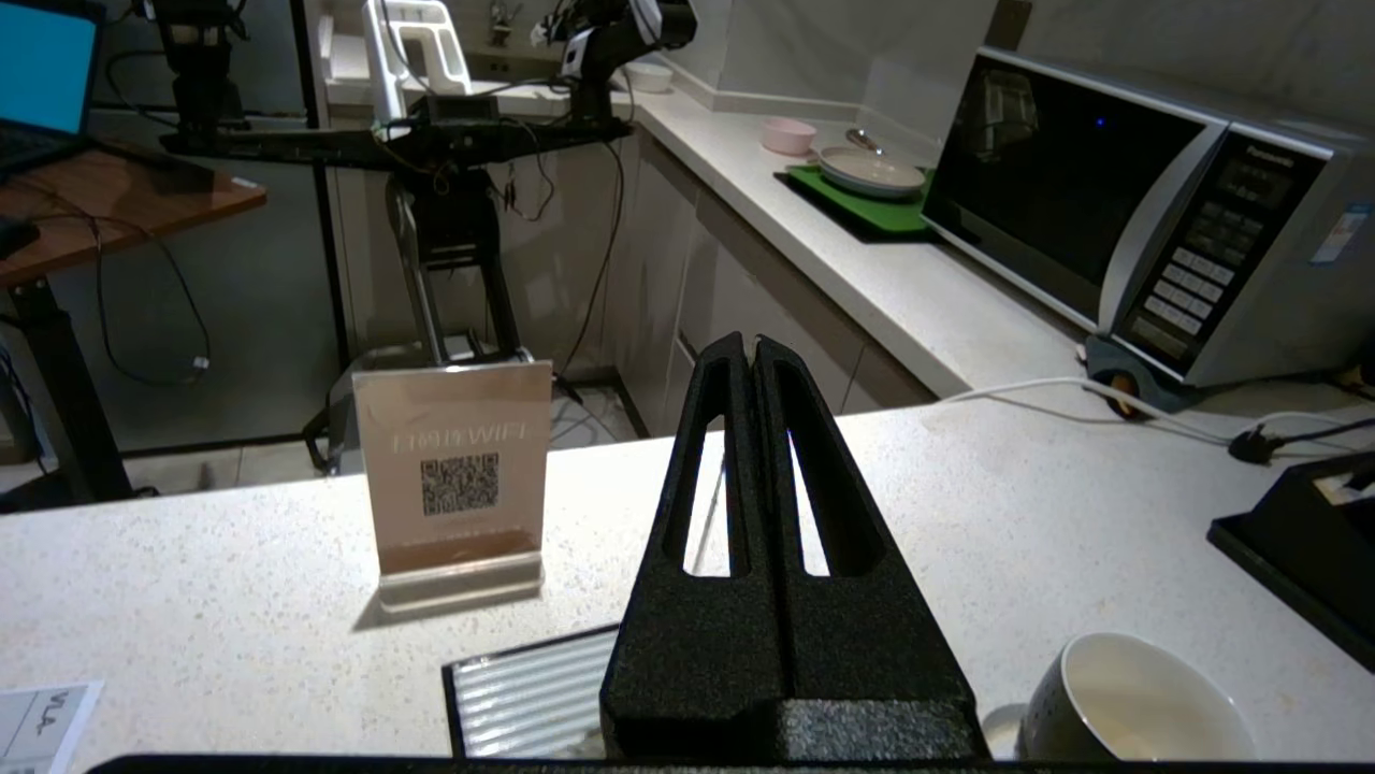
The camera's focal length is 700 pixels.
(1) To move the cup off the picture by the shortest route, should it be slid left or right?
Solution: right
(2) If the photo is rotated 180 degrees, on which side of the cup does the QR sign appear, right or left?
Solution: right
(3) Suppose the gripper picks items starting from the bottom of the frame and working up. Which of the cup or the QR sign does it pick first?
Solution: the cup
